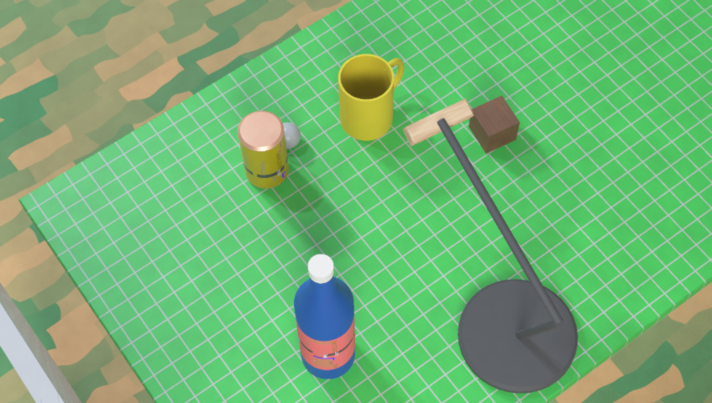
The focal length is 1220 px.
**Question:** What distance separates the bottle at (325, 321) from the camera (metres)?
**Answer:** 1.51 metres

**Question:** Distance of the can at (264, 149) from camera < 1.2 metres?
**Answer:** nope

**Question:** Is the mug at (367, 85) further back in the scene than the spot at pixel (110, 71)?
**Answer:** nope

